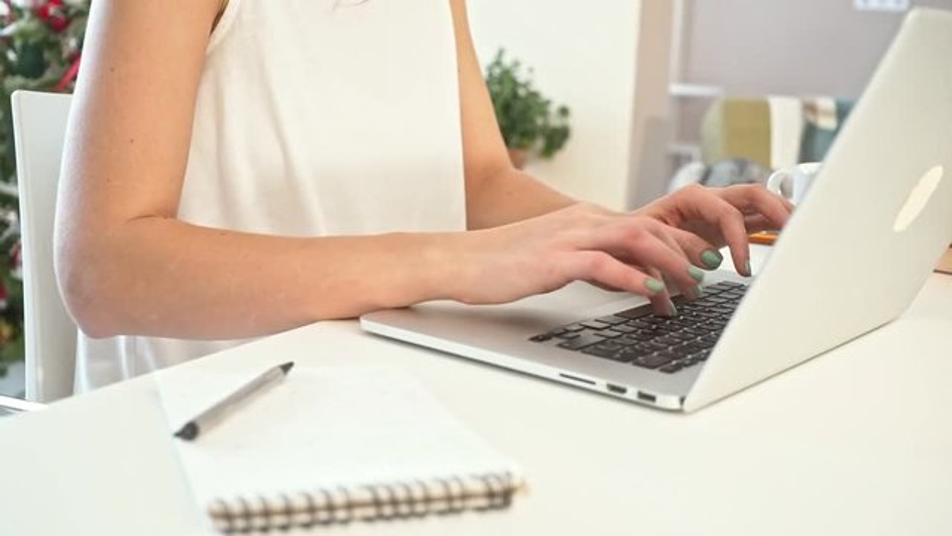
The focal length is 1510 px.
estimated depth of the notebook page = 77.4 cm.
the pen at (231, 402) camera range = 80.6 cm.
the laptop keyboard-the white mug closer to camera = The laptop keyboard.
